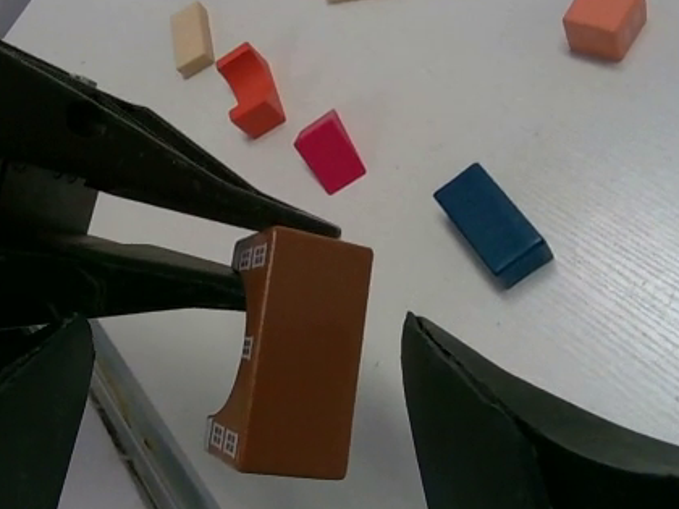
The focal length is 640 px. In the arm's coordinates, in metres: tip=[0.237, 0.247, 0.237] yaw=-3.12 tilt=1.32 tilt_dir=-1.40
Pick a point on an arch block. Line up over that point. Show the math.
Arch block: at (307, 353)
Where the gripper would land: (257, 331)
Offset right in the picture ~ 0.008 m
Offset up in the picture ~ -0.004 m
Picture right, in the arm's axes = (cos(yaw), sin(yaw)) = (cos(-3.12), sin(-3.12)) = (-1.000, -0.022)
Picture up, in the arm's axes = (-sin(yaw), cos(yaw)) = (0.022, -1.000)
Move = offset right * picture right + offset up * picture up = 0.008 * (-1.000, -0.022) + (-0.004) * (0.022, -1.000) = (-0.008, 0.004) m
Goal = tip + move = (0.237, 0.247) + (-0.008, 0.004) = (0.229, 0.251) m
Distance to move = sqrt((-0.008)**2 + 0.004**2) = 0.009 m
Lined up to begin with (within 0.02 m)? 0.009 < 0.02, so yes
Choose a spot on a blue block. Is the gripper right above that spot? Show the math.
Blue block: at (490, 225)
Where the gripper would land: (257, 331)
Offset right in the picture ~ 0.024 m
Offset up in the picture ~ 0.098 m
Picture right, in the arm's axes = (cos(yaw), sin(yaw)) = (cos(-3.12), sin(-3.12)) = (-1.000, -0.022)
Picture up, in the arm's axes = (-sin(yaw), cos(yaw)) = (0.022, -1.000)
Move = offset right * picture right + offset up * picture up = 0.024 * (-1.000, -0.022) + 0.098 * (0.022, -1.000) = (-0.022, -0.099) m
Goal = tip + move = (0.237, 0.247) + (-0.022, -0.099) = (0.215, 0.148) m
Distance to move = sqrt((-0.022)**2 + (-0.099)**2) = 0.101 m
Lined up (within 0.02 m)? 0.101 >= 0.02, so no
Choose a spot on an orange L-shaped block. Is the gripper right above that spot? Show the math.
Orange L-shaped block: at (251, 89)
Where the gripper would land: (257, 331)
Offset right in the picture ~ -0.131 m
Offset up in the picture ~ 0.246 m
Picture right, in the arm's axes = (cos(yaw), sin(yaw)) = (cos(-3.12), sin(-3.12)) = (-1.000, -0.022)
Picture up, in the arm's axes = (-sin(yaw), cos(yaw)) = (0.022, -1.000)
Move = offset right * picture right + offset up * picture up = -0.131 * (-1.000, -0.022) + 0.246 * (0.022, -1.000) = (0.136, -0.243) m
Goal = tip + move = (0.237, 0.247) + (0.136, -0.243) = (0.373, 0.004) m
Distance to move = sqrt(0.136**2 + (-0.243)**2) = 0.278 m
Lined up (within 0.02 m)? 0.278 >= 0.02, so no
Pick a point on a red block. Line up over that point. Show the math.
Red block: at (330, 151)
Where the gripper would land: (257, 331)
Offset right in the picture ~ -0.068 m (measured in the arm's xy plane; from this camera angle, the point appears right of the landing spot)
Offset up in the picture ~ 0.175 m
Picture right, in the arm's axes = (cos(yaw), sin(yaw)) = (cos(-3.12), sin(-3.12)) = (-1.000, -0.022)
Picture up, in the arm's axes = (-sin(yaw), cos(yaw)) = (0.022, -1.000)
Move = offset right * picture right + offset up * picture up = -0.068 * (-1.000, -0.022) + 0.175 * (0.022, -1.000) = (0.072, -0.174) m
Goal = tip + move = (0.237, 0.247) + (0.072, -0.174) = (0.309, 0.073) m
Distance to move = sqrt(0.072**2 + (-0.174)**2) = 0.188 m
Lined up to begin with (within 0.02 m)? 0.188 >= 0.02, so no
